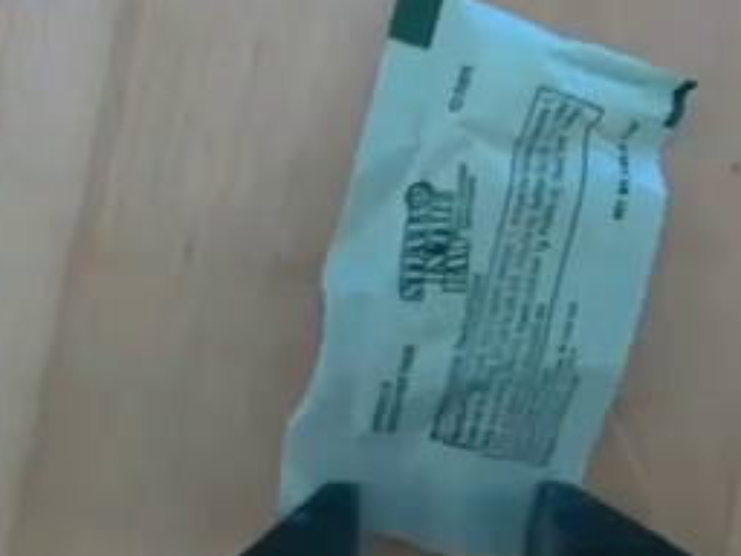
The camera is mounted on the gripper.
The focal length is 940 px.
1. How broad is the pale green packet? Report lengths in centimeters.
2.8
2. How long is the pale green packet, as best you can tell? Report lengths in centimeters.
4.8
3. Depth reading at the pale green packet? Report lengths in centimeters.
8.3
